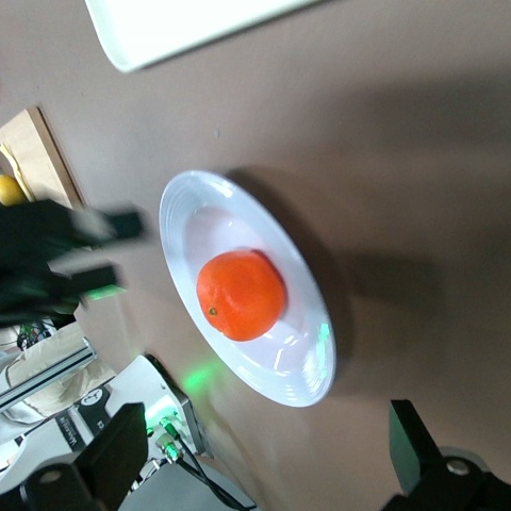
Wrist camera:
- the move, not forward, that aims the claw at the plate near (x=210, y=218)? No need to be exact.
- Left: 2 inches, up: 3 inches.
- Before grasping the orange near (x=241, y=286), does the gripper need to go left?
- Yep.
- What's the camera's distance to the orange near (x=241, y=286)? No need to be exact.
- 12 inches.
